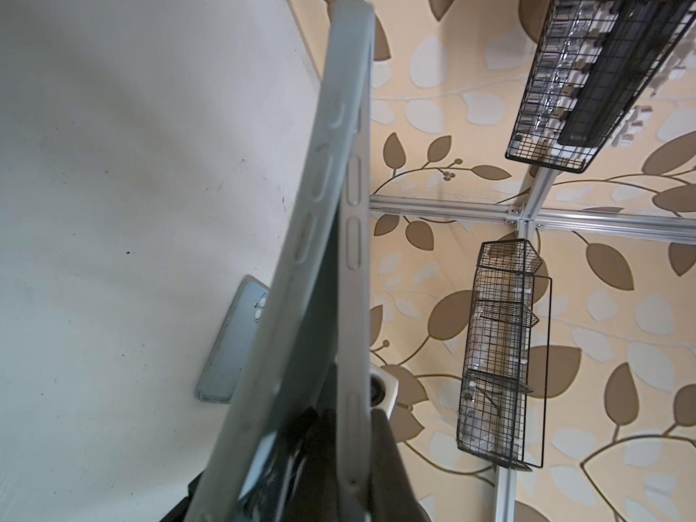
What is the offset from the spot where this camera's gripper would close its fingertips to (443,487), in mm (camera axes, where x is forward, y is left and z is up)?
(481, -187, -372)

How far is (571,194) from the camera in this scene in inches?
24.70

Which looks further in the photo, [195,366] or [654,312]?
[654,312]

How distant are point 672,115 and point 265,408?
673 mm

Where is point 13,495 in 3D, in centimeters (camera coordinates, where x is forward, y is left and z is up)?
(21.3, 24.0, -15.7)

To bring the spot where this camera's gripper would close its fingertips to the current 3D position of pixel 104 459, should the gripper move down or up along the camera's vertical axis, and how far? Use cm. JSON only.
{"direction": "down", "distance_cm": 11.7}

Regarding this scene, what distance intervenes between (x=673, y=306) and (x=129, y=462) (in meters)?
0.922

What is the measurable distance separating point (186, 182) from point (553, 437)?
726mm

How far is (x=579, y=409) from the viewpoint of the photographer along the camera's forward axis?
554 mm

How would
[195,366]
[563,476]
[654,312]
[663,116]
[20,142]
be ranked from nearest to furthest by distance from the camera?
[20,142] → [195,366] → [663,116] → [563,476] → [654,312]

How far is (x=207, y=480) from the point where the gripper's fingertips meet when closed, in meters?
0.045

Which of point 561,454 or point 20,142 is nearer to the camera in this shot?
point 20,142

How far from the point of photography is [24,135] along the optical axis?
0.639 feet

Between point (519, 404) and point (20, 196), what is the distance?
72.0 centimetres

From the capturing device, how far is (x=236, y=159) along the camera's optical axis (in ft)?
1.191

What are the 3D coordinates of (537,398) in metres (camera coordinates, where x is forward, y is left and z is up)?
(0.573, -0.379, -0.256)

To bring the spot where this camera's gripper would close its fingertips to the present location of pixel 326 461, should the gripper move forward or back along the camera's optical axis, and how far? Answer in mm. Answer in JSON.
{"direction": "back", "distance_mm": 24}

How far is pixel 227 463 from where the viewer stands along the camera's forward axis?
0.213ft

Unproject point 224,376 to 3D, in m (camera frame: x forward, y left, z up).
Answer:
(0.386, 0.162, -0.143)

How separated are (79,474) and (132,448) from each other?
0.042 metres

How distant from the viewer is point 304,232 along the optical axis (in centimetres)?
6.9

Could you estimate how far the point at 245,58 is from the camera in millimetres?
356

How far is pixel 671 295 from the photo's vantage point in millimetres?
581

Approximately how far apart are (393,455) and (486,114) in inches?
22.91

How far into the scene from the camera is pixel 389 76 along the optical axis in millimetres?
508

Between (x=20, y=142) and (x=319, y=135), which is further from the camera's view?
(x=20, y=142)

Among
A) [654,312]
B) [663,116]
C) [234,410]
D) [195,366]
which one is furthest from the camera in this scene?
[654,312]
